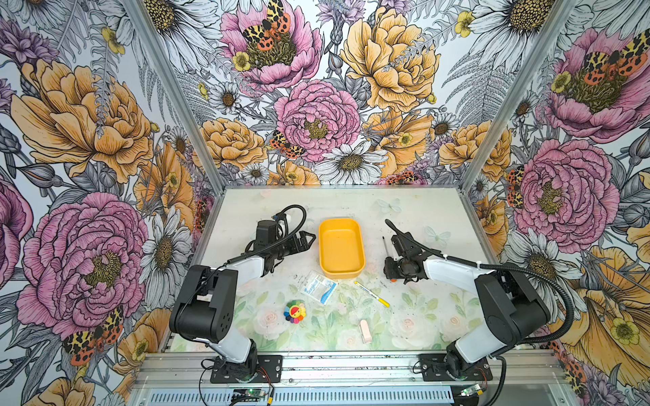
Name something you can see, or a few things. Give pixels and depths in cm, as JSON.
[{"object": "pink eraser block", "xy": [367, 335], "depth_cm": 79.1}, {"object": "colourful round toy", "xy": [295, 311], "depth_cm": 84.9}]
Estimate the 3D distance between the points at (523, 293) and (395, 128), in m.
0.756
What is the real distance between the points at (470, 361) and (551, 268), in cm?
42.4
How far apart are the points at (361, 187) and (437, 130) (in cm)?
42.6
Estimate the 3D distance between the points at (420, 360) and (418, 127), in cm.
83.5
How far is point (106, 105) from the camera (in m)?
0.646
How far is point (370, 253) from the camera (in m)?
1.010
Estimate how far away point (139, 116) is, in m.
0.759
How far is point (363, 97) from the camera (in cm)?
94.8
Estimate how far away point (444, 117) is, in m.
1.010
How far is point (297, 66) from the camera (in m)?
0.865
